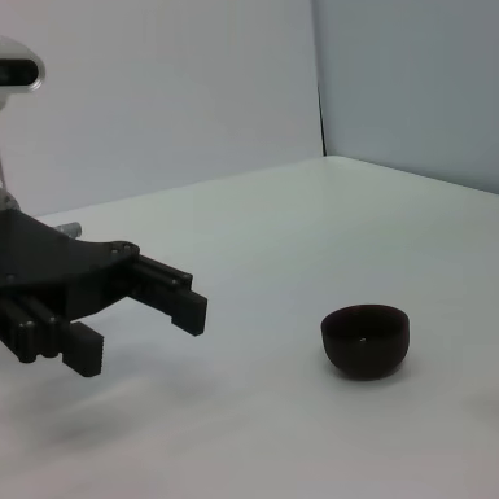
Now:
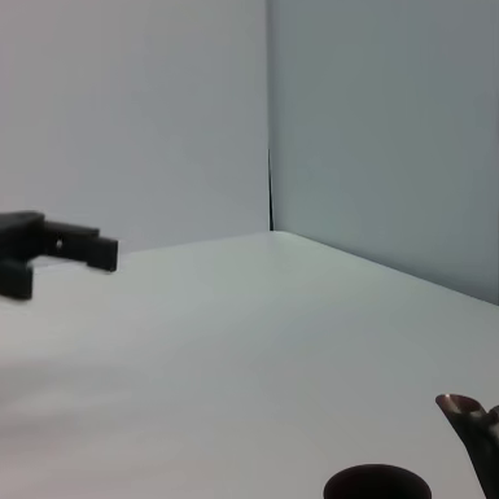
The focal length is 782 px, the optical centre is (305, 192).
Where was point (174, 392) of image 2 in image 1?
[249, 309]
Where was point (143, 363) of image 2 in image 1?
[215, 285]
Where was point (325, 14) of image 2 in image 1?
out of view
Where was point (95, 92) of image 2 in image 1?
[141, 29]
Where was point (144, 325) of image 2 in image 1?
[212, 252]
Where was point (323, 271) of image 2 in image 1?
[381, 191]
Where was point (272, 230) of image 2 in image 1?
[326, 155]
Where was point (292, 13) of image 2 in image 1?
out of view
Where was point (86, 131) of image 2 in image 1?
[135, 69]
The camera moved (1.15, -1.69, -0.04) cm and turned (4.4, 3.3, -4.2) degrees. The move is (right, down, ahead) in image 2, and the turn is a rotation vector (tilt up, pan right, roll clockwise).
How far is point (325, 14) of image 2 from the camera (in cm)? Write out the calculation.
Match in image 1: out of view, so can't triangulate
Estimated depth ≈ 89.1 cm
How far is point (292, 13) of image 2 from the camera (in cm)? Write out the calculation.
Match in image 1: out of view, so can't triangulate
Estimated depth ≈ 94.1 cm
